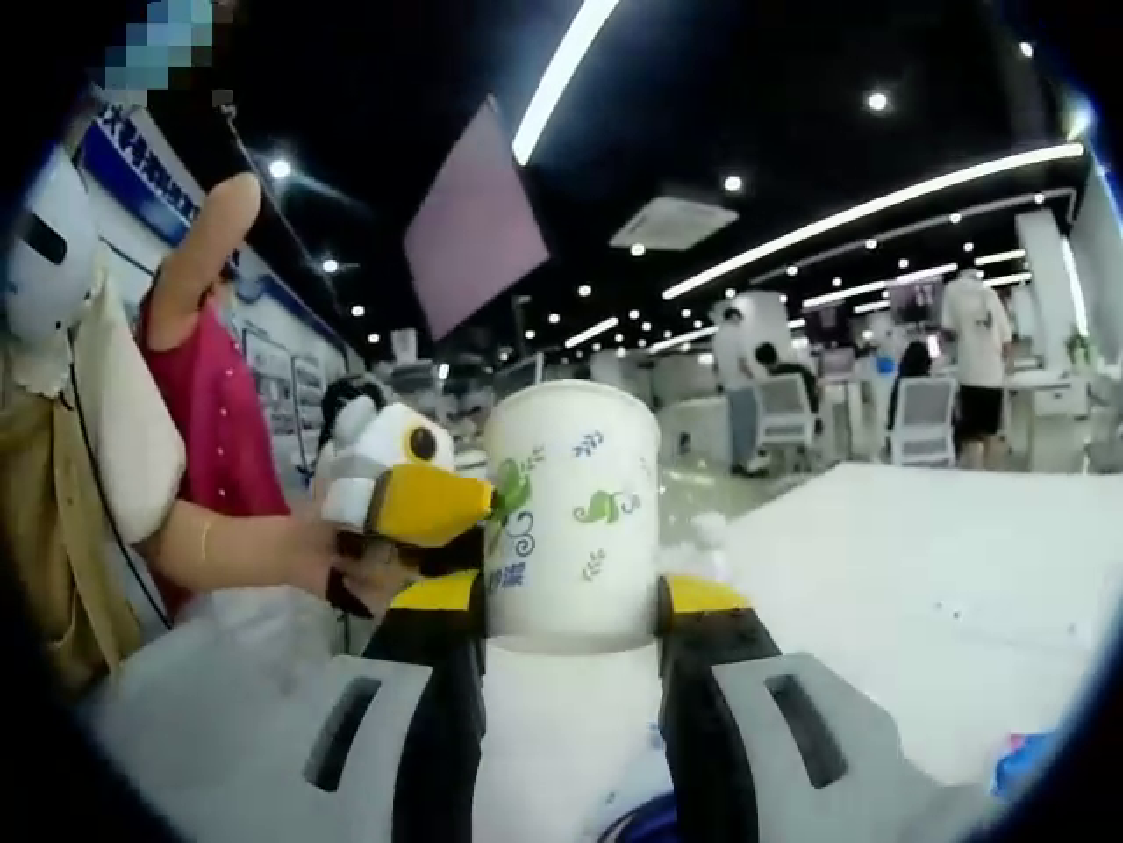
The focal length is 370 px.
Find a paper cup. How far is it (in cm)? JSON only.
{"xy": [571, 446], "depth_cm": 10.9}
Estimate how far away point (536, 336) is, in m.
5.773
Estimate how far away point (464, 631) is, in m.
0.076
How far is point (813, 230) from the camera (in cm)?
306.6
